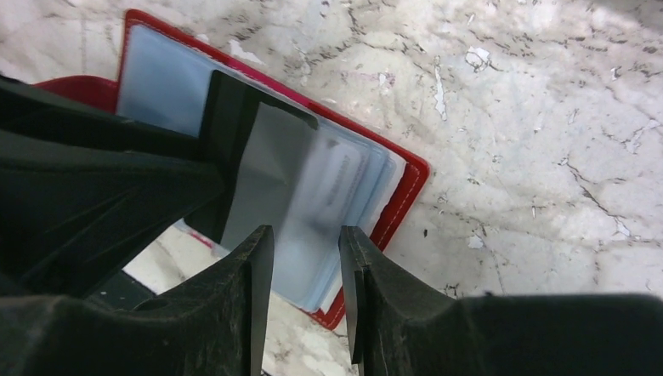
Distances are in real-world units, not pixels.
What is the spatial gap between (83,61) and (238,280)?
0.18 m

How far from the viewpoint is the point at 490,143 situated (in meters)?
0.14

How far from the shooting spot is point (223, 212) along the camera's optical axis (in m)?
0.18

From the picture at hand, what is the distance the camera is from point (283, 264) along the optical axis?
0.18 metres

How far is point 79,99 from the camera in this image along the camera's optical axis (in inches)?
7.48

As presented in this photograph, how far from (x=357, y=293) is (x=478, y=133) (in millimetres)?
80

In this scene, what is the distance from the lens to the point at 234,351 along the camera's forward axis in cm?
8.2

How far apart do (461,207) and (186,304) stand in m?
0.12

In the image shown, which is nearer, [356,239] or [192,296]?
[192,296]

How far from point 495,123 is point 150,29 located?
6.18 inches

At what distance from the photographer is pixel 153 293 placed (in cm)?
24.9

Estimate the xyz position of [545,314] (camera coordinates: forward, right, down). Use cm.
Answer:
(3.3, 1.9, 1.1)

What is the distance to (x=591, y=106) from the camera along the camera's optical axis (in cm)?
12.4

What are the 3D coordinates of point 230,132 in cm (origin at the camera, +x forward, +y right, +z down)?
(16.5, -4.5, -2.5)

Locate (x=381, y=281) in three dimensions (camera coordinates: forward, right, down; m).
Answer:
(0.088, 0.012, 0.022)

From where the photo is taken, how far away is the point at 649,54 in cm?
11.4

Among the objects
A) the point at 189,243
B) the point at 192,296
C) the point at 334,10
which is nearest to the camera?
the point at 192,296

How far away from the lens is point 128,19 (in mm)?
178

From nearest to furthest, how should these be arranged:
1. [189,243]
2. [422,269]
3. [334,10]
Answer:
[334,10], [422,269], [189,243]

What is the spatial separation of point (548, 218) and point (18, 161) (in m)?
0.18

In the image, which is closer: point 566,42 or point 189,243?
point 566,42

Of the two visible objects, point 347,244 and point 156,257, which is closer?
point 347,244

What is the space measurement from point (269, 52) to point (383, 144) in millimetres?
63
